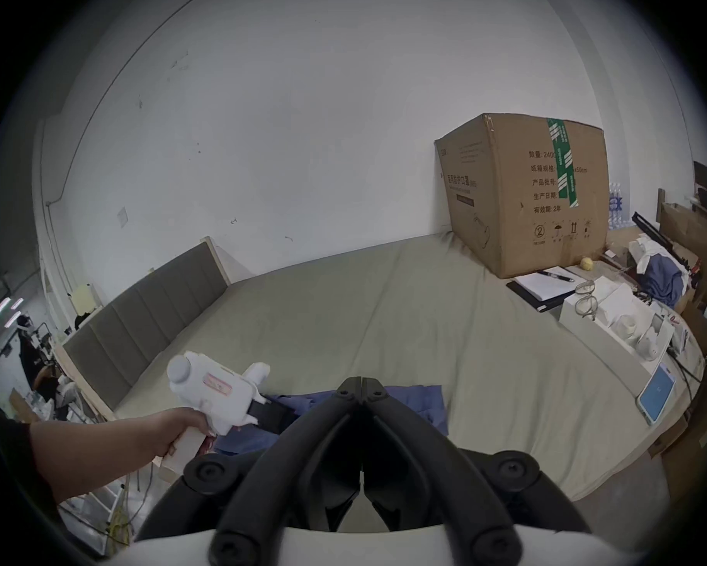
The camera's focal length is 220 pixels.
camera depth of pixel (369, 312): 63.1 centimetres
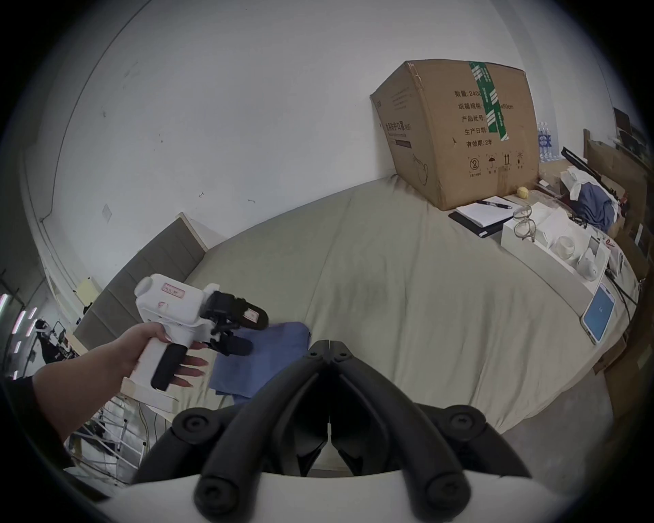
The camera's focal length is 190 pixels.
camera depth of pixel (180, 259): 108.8 centimetres
